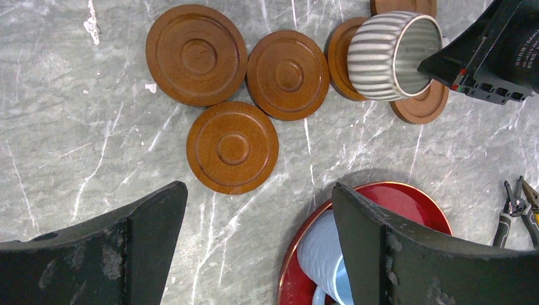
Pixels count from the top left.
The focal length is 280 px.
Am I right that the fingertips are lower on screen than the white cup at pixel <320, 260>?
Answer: No.
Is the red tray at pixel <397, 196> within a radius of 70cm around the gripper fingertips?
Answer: yes
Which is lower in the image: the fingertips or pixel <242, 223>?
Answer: In the image, pixel <242, 223> appears lower than the fingertips.
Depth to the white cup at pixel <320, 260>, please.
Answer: It's roughly 30.7cm from the lens.
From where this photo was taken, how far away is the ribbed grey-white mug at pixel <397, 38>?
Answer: That's 28.2cm.
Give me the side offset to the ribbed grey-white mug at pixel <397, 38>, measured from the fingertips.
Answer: 13.8cm right.
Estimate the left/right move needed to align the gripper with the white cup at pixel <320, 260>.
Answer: Approximately 6.4cm right.
